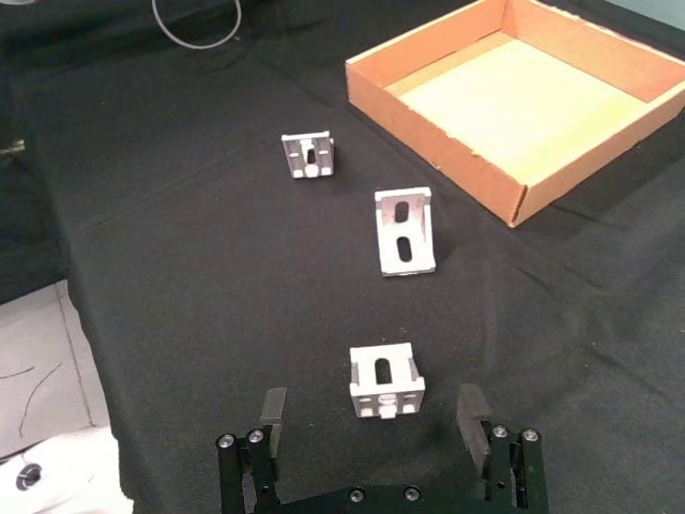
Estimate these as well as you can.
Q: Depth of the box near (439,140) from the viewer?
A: 31.3 cm
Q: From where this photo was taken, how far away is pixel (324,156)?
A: 32.4 cm
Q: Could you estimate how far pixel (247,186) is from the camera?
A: 34.2 cm
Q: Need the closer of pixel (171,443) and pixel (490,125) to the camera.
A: Pixel (171,443)
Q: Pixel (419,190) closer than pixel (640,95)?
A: Yes
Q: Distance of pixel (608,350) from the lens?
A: 24.2 cm
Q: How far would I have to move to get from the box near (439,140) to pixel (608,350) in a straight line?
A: 17.8 cm
